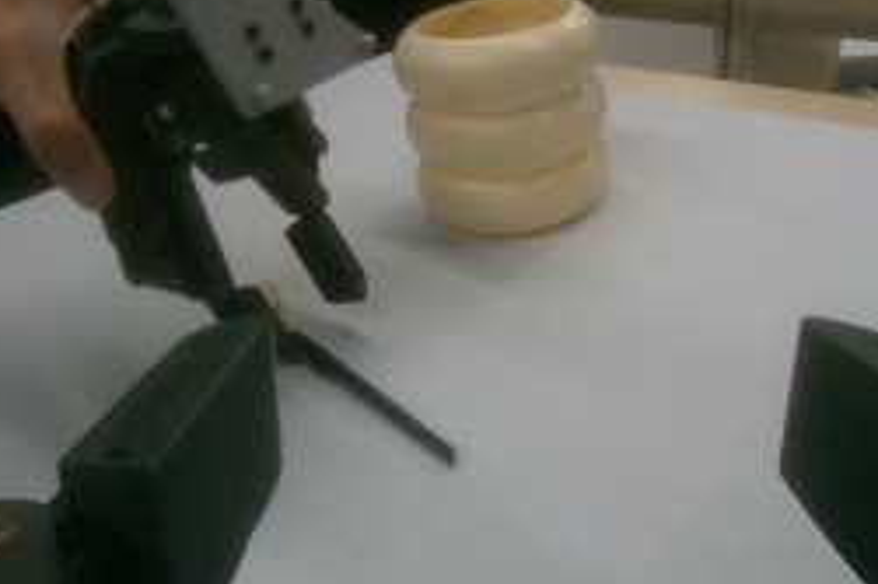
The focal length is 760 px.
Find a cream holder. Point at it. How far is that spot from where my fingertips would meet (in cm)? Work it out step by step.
Where the fingertips would meet: at (521, 352), depth: about 11.2 cm
Cream holder: at (501, 54), depth: about 33.2 cm
Ahead = object depth - fingertip depth = 33.2 - 11.2 = 22.0 cm
Right of the fingertips: about 0.9 cm
Down from the fingertips: about -11.7 cm
Distance = sqrt(ahead^2 + right^2 + down^2) = sqrt(22.0^2 + 0.9^2 + (-11.7)^2) = 24.9 cm
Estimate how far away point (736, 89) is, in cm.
56.6
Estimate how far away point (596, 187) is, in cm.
37.5
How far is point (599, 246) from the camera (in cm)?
36.2
